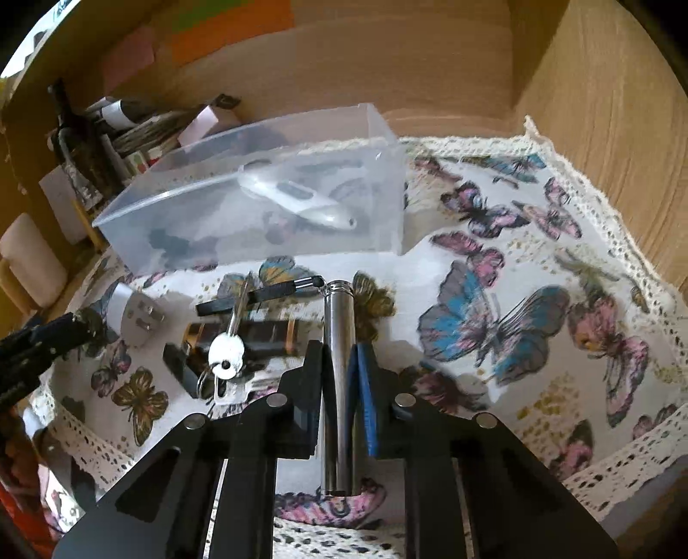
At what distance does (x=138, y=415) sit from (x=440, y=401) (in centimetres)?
17.7

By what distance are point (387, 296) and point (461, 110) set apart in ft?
1.140

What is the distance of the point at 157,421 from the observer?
0.380ft

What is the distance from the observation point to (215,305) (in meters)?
0.161

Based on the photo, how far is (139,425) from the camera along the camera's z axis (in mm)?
113

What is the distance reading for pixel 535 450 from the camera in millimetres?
69

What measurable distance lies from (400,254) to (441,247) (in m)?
0.031

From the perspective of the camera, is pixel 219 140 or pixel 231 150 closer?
pixel 219 140

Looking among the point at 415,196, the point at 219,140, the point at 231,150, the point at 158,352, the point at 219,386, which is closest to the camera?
the point at 219,386

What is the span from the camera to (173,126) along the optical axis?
0.279m

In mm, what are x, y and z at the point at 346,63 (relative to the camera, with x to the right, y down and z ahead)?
(12, -309, 275)

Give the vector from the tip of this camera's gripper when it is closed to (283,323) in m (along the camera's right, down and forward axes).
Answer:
(-0.031, -0.015, 0.016)

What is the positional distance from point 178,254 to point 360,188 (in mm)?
153

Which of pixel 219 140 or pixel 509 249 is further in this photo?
pixel 219 140

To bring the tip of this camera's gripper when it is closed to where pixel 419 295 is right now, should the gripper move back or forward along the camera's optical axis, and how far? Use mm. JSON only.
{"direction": "forward", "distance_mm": 24}

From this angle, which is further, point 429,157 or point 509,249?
point 429,157

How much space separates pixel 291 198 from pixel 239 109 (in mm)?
311

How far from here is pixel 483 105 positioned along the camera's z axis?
0.950ft

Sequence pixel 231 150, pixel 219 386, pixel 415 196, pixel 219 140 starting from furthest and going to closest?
pixel 231 150 → pixel 219 140 → pixel 415 196 → pixel 219 386

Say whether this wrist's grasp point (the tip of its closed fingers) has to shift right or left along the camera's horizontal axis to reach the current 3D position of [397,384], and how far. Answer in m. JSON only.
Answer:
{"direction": "right", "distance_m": 0.021}

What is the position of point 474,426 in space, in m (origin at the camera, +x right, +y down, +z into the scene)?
(0.041, 0.043, 0.064)

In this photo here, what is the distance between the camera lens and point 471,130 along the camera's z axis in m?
0.324

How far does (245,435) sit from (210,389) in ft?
0.269

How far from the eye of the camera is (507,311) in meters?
0.134

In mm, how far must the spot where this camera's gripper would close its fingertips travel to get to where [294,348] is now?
24

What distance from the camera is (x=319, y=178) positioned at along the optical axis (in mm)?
142

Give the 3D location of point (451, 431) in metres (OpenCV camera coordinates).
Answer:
(0.034, 0.044, 0.065)
